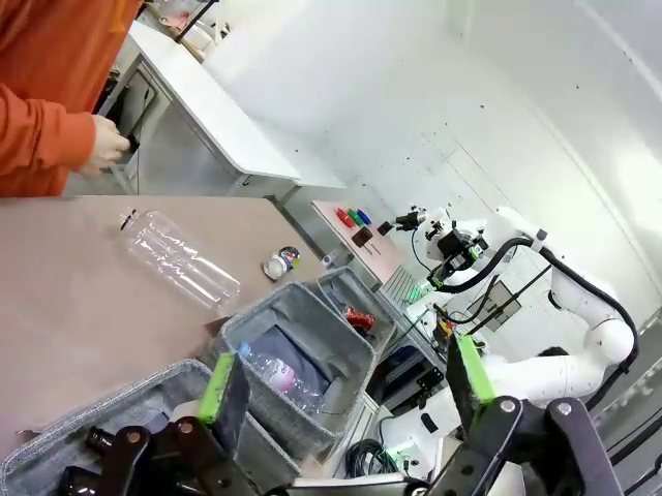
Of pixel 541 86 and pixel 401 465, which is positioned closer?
pixel 401 465

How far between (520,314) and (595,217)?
3.916 feet

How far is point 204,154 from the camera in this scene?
195.2cm

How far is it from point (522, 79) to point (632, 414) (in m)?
3.145

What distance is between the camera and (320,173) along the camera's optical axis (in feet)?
9.538

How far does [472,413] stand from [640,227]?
3917 mm

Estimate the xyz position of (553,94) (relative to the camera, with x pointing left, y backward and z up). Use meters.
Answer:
(-1.977, -2.704, 1.411)

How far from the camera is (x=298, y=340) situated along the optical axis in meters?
0.723

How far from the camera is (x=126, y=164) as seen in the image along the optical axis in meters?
2.083

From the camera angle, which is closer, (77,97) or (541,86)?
(77,97)

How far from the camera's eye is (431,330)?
2228mm

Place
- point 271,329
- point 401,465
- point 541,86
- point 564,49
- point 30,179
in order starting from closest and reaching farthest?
1. point 30,179
2. point 271,329
3. point 401,465
4. point 564,49
5. point 541,86

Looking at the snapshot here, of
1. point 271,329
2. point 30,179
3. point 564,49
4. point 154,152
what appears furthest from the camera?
point 564,49

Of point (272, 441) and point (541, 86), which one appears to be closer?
point (272, 441)

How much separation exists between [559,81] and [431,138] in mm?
1335

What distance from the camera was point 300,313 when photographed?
2.401 ft

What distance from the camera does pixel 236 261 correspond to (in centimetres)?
77.8

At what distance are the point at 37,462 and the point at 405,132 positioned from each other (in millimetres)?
3561

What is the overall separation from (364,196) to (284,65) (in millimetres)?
1682

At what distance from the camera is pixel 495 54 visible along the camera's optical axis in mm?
2875

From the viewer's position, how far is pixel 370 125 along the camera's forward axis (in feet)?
11.345

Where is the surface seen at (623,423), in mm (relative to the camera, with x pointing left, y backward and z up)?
(-2484, -2241, -1443)

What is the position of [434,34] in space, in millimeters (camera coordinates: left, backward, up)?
(-1008, -3110, 2122)
